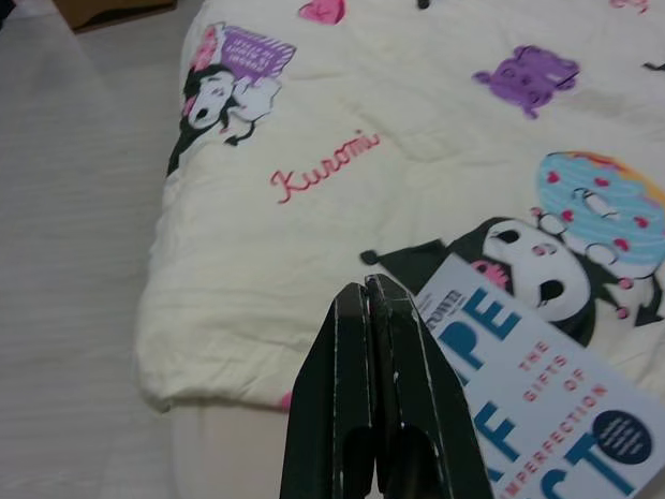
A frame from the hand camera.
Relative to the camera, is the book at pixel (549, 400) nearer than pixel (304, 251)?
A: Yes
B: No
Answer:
A: Yes
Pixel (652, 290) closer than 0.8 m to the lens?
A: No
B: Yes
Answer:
B: Yes
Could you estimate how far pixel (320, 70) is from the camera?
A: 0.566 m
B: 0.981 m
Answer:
A: 0.566 m
